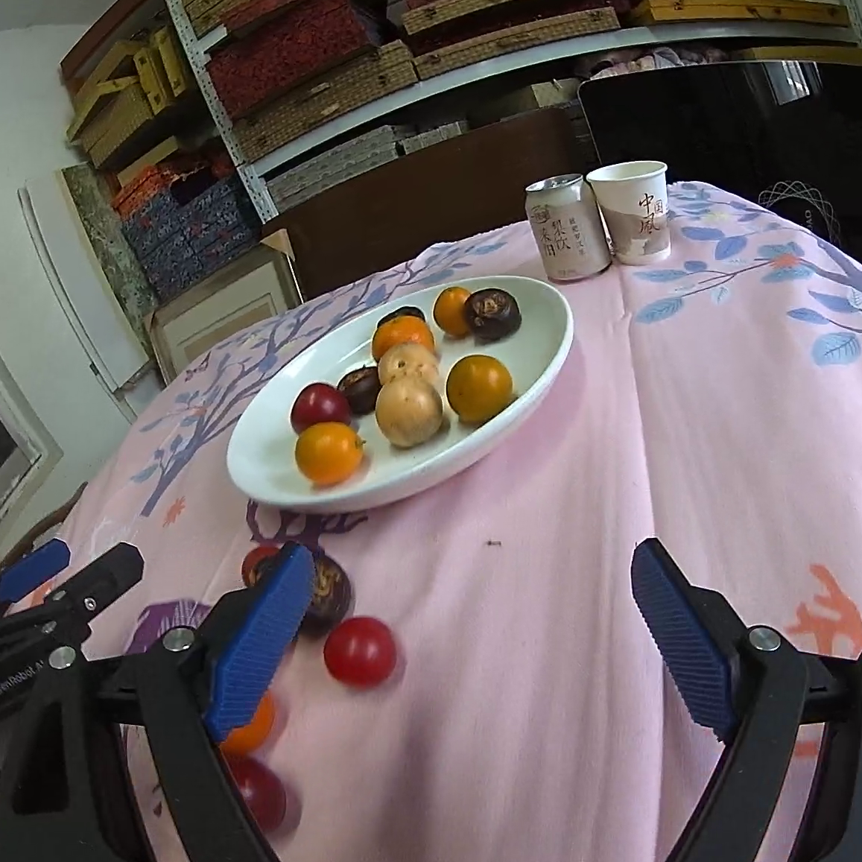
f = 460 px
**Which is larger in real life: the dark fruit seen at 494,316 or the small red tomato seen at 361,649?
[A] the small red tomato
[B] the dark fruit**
[B] the dark fruit

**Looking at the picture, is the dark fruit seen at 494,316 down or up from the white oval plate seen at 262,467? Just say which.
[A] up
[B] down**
[A] up

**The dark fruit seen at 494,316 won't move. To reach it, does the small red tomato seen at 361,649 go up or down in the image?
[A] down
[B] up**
[B] up

